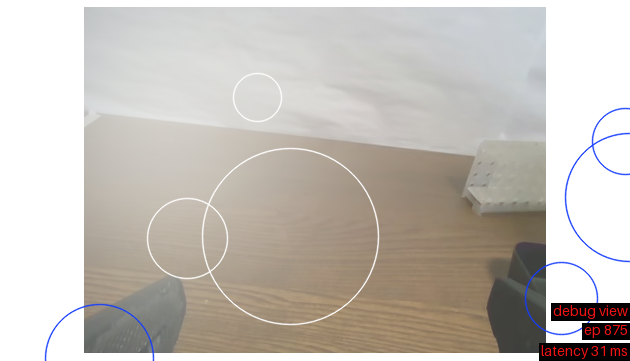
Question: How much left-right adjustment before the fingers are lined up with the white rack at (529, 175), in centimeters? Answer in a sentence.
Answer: The TCP must translate sideways to align with the white rack at (529, 175), by 25.3 centimeters to the right.

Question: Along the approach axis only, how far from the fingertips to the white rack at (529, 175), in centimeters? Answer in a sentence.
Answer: Along the tool axis, the white rack at (529, 175) sits beyond the tool tip by 33.9 centimeters.

